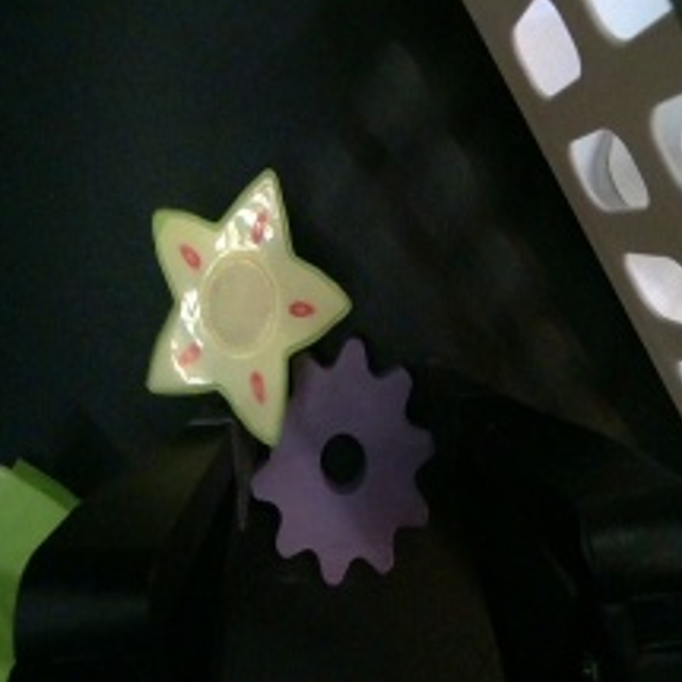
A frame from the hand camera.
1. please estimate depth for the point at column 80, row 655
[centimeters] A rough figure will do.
7 cm
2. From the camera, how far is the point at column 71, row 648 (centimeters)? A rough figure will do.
7 cm
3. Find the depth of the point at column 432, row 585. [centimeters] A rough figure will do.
14 cm
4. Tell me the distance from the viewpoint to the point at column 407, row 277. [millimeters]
137 mm
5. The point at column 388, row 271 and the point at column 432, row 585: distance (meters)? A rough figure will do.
0.07 m
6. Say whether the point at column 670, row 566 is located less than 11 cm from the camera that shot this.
yes
